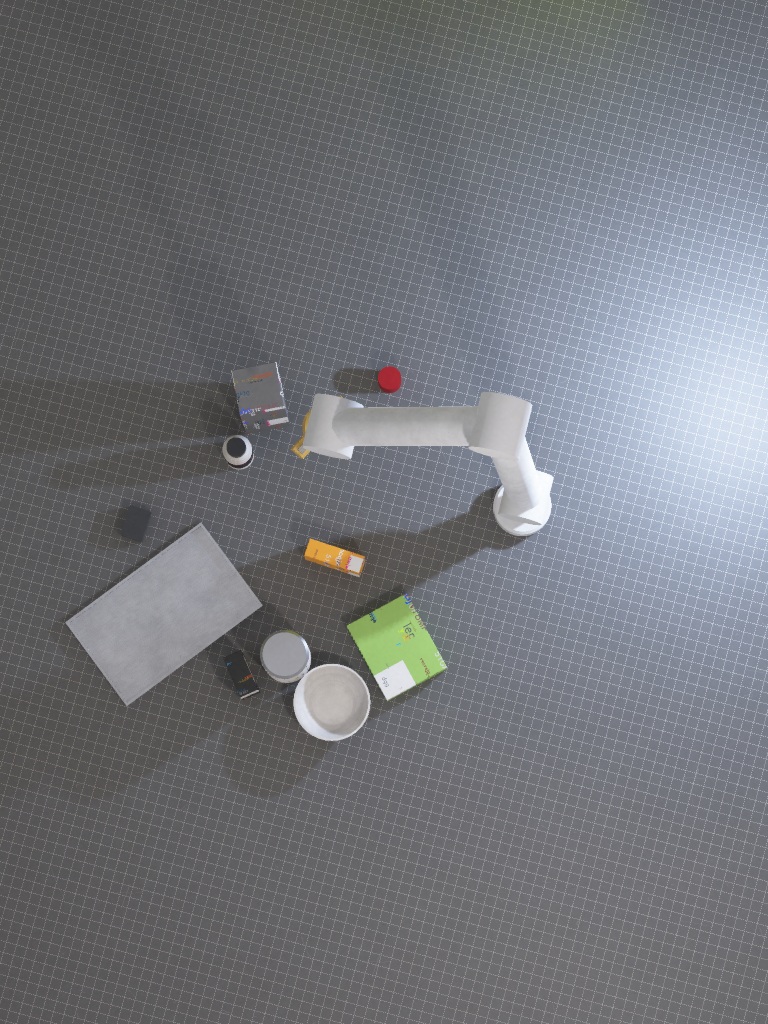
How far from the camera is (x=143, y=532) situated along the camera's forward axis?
472.6 cm

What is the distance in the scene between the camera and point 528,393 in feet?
15.640

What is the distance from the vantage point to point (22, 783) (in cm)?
470.3

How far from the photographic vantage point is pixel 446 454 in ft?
15.607

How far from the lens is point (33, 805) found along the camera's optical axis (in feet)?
15.416

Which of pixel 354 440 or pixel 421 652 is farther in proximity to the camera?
pixel 421 652

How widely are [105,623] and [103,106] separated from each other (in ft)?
2.678

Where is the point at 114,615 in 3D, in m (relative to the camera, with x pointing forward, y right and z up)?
(4.728, -0.416, -0.160)

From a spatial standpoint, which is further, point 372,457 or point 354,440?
point 372,457

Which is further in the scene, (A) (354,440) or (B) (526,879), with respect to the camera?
(B) (526,879)

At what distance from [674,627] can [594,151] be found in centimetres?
75.8

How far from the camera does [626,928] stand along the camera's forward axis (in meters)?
4.672

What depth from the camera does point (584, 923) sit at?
467.3 cm

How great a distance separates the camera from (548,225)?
4.797 metres

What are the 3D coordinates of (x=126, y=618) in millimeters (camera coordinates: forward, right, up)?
(4728, -397, -164)

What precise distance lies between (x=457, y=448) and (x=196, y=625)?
0.489 metres

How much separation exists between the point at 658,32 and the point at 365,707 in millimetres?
1161
